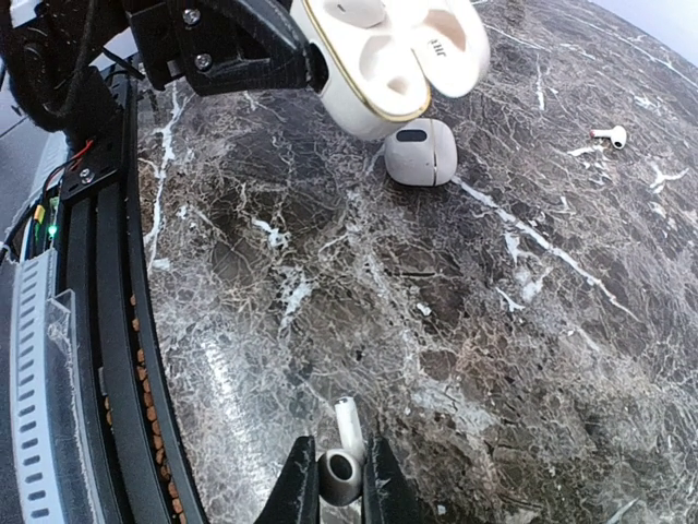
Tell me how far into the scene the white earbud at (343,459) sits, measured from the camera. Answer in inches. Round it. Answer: About 3 inches
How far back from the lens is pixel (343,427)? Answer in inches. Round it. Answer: About 4 inches
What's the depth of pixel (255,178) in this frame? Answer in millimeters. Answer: About 246 millimeters
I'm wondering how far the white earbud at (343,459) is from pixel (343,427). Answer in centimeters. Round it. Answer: About 2 centimeters
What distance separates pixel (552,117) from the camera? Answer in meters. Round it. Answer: About 0.25 meters
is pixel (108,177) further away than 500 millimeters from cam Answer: No
